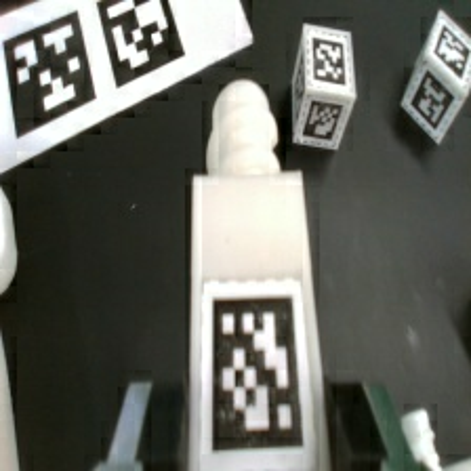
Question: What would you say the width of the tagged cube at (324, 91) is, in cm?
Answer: 3.9

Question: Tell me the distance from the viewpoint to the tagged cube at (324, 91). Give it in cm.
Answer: 19.9

